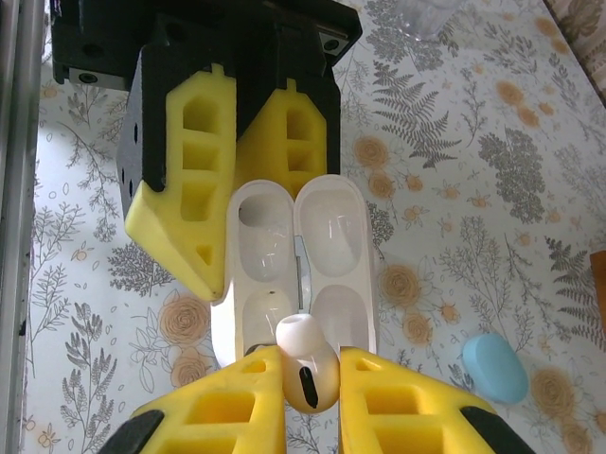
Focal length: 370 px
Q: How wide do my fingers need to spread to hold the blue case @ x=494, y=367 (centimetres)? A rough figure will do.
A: 4 cm
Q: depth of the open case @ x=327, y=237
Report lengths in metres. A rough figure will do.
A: 0.11 m
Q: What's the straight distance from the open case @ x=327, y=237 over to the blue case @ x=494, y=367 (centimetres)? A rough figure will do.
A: 28 cm
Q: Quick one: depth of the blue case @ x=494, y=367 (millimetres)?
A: 312 mm
